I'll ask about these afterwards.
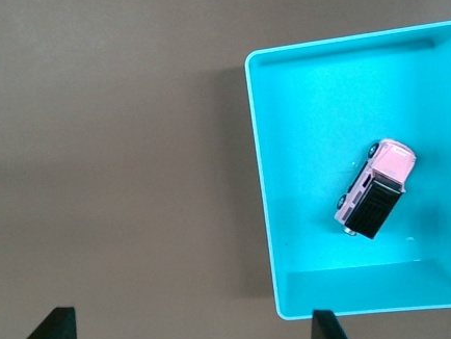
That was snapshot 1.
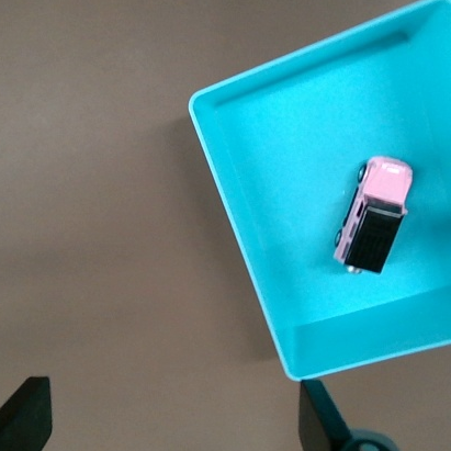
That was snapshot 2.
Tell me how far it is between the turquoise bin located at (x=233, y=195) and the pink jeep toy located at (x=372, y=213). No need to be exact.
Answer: roughly 15 cm
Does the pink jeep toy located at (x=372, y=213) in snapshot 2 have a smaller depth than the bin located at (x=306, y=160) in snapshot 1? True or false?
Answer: true
